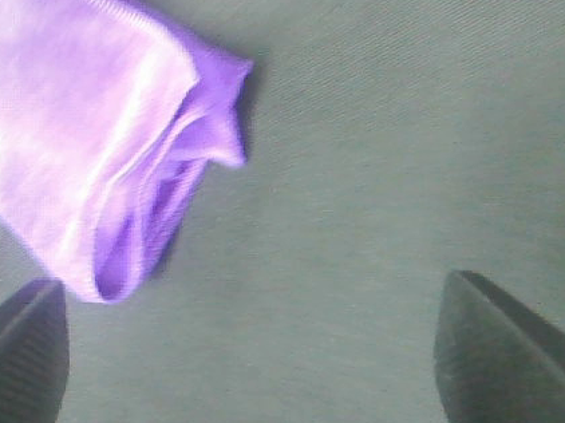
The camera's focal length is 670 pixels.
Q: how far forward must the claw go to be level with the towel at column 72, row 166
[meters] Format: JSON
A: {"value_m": 0.249}
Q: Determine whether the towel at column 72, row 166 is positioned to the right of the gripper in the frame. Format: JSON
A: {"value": false}
